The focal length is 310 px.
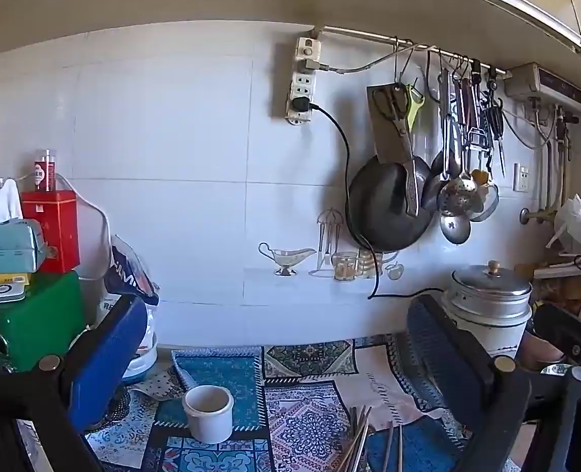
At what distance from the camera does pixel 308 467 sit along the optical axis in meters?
0.444

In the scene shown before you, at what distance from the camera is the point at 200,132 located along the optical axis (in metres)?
0.643

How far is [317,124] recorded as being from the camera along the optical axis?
26.48 inches

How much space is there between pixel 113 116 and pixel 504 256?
1.174m

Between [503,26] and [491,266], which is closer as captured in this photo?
[503,26]

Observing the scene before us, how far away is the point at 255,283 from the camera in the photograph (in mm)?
733

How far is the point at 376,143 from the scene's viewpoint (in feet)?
2.083

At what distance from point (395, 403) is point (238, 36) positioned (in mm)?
917

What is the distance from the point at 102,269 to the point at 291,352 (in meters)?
0.521

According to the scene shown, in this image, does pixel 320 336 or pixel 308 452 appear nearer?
pixel 308 452

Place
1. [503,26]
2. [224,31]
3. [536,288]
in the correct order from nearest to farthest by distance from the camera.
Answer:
[503,26]
[224,31]
[536,288]

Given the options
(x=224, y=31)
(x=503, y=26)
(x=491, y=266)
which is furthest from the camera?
(x=491, y=266)

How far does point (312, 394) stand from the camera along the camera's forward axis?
2.167ft

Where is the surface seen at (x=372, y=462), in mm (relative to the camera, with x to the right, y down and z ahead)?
(155, 422, 452)

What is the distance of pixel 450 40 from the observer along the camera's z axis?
56.5cm

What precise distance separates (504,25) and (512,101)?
1.248ft

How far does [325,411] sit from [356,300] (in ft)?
0.969

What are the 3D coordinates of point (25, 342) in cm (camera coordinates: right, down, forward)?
(-47.9, 21.1, 39.3)

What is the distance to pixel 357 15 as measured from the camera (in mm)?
534

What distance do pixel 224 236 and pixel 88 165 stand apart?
0.378m

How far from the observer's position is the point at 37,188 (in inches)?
21.63

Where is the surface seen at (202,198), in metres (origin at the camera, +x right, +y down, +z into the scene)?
(-0.196, -0.081, 0.676)
